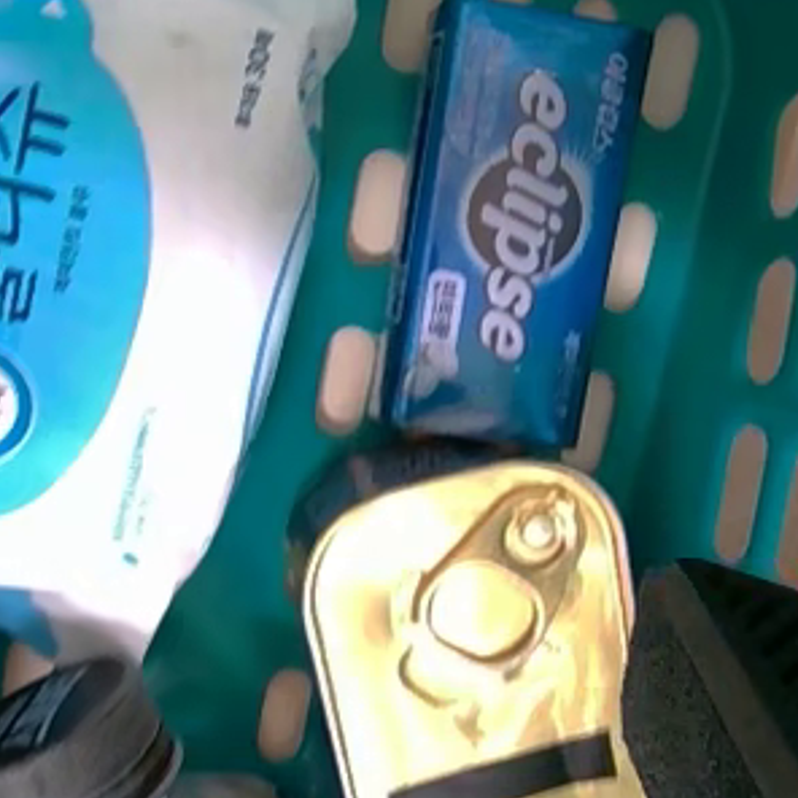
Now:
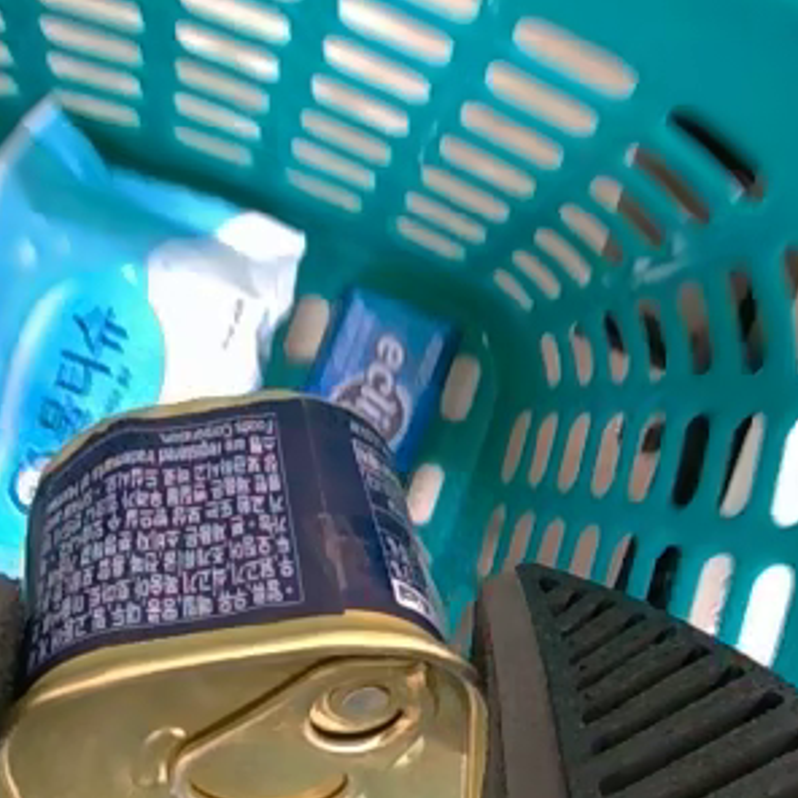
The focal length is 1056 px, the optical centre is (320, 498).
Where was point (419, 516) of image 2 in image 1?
[625, 289]
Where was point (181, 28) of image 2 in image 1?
out of view
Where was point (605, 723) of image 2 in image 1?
on the gripper
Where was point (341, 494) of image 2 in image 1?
moved
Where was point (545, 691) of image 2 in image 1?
on the gripper
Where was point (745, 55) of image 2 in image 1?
out of view
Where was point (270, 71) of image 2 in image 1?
out of view
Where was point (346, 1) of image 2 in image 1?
out of view
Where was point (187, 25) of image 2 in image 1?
out of view
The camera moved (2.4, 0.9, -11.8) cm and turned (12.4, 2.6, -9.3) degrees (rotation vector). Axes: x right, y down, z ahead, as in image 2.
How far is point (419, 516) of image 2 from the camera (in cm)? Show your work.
Match in image 1: (625, 289)
Lens distortion: small
With the camera's turn undone = (625, 289) rotated by (-12.4, -2.6, 9.3) degrees = (580, 567)
Disparity in x = 580 - 419 = 161 px
Pixels from centre = 580 - 320 = 260 px
Depth = (focal length * move right - pixels from centre * move ahead) / disparity = (1056 * 2.4 - 260 * (-11.8)) / 161 = (2534.4 - (-3068)) / 161 = 5602.4 / 161 = 34.8 cm
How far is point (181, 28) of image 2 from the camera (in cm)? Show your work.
Match in image 1: out of view, so can't triangulate
Estimated depth: about 24.3 cm
